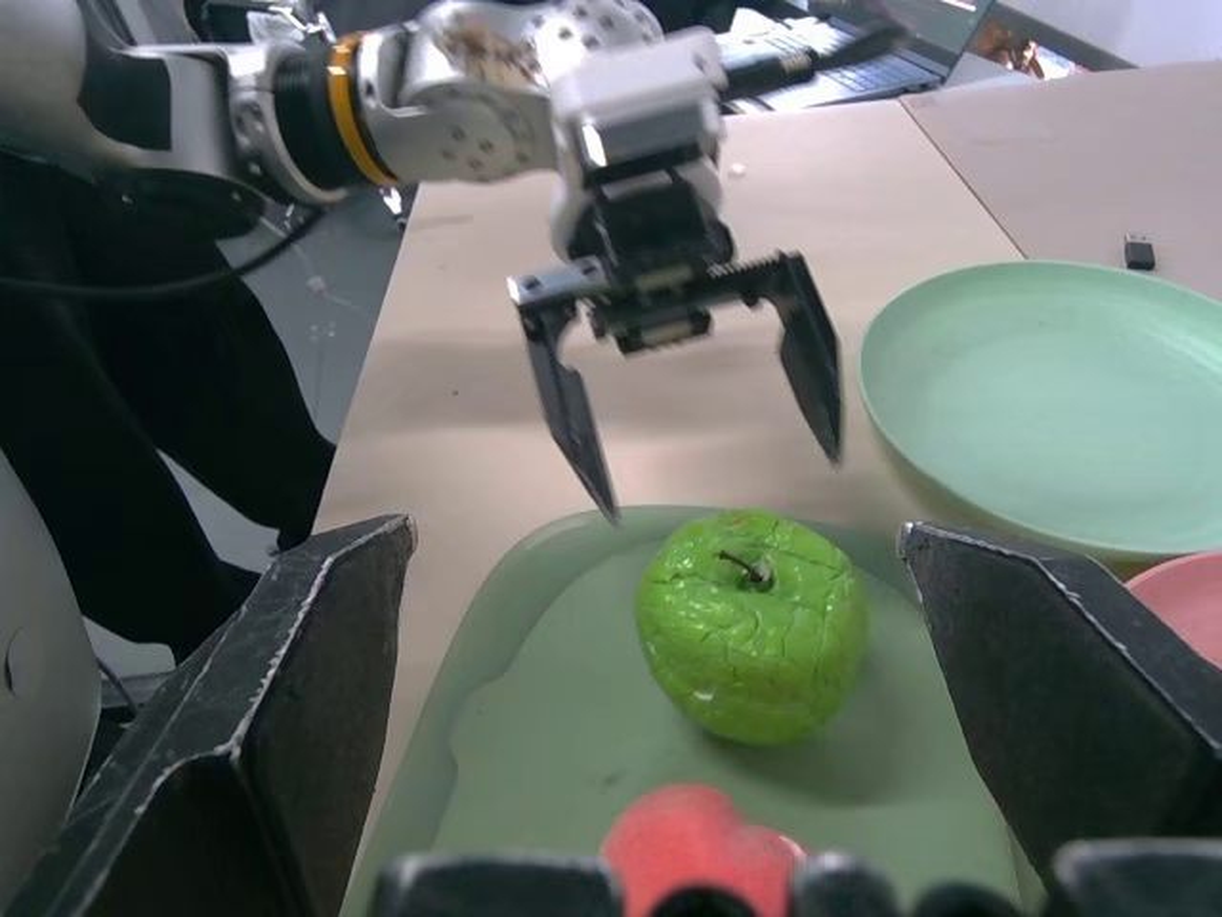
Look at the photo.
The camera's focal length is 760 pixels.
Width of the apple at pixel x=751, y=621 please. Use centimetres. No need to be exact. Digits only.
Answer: 7
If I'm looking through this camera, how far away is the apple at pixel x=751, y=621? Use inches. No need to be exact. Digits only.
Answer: 9
